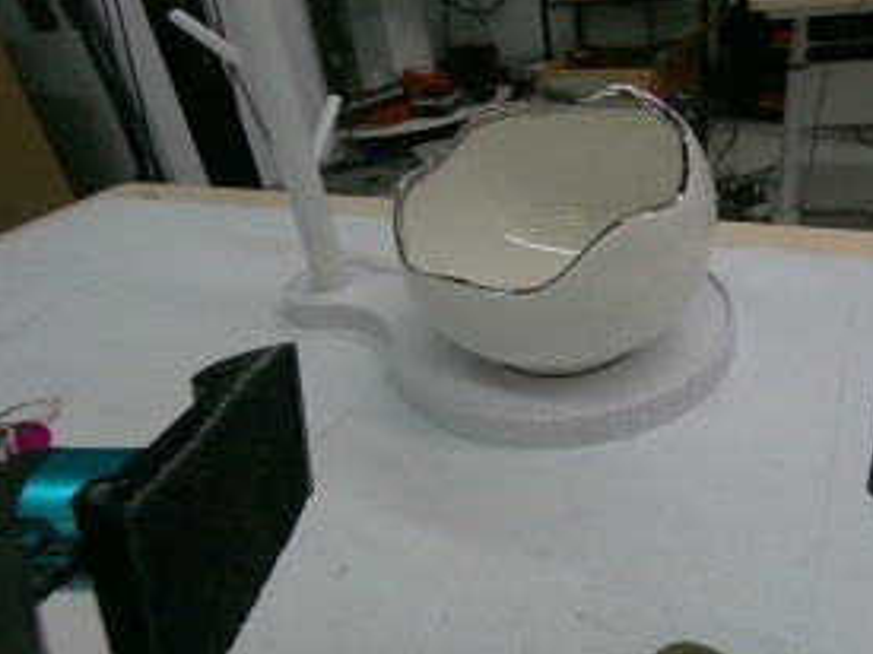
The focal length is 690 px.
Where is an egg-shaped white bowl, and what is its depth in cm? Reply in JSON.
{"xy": [557, 217], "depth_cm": 34.0}
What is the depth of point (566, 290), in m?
0.243
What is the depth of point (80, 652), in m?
0.224
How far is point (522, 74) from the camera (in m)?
3.138
